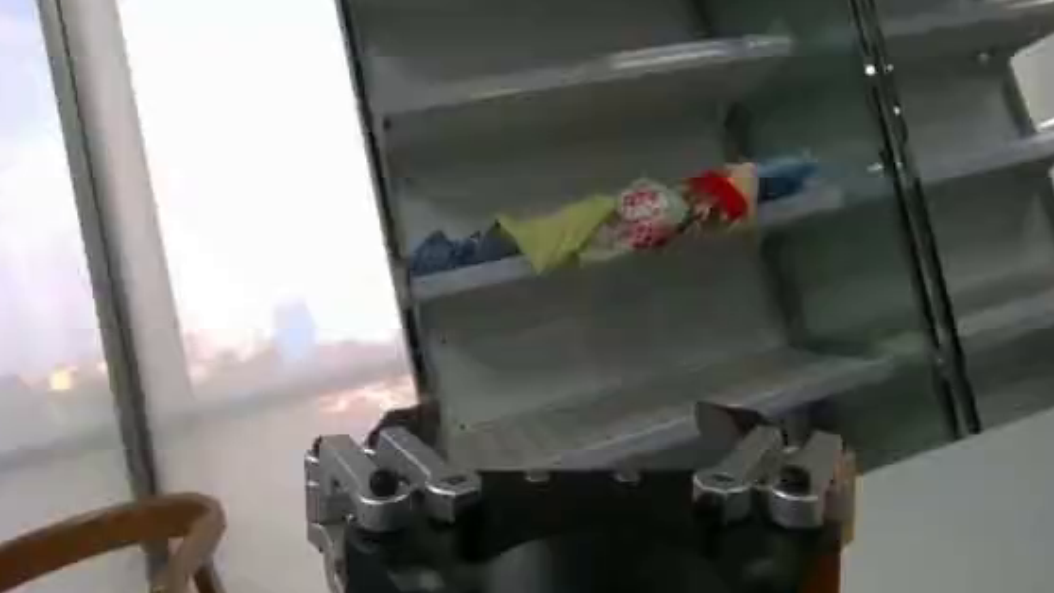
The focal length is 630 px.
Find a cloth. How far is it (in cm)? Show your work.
Position in the image: (550, 237)
Opposite edges: (557, 211), (567, 261)
Apparent size = sqrt((567 - 557)^2 + (261 - 211)^2) = 51 px
True size: about 9.6 cm
Distance = focal length * true size / apparent size = 630 * 9.6 / 51 = 118.6 cm
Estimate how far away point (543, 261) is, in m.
1.10
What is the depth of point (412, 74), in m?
1.50
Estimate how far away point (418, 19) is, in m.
1.52
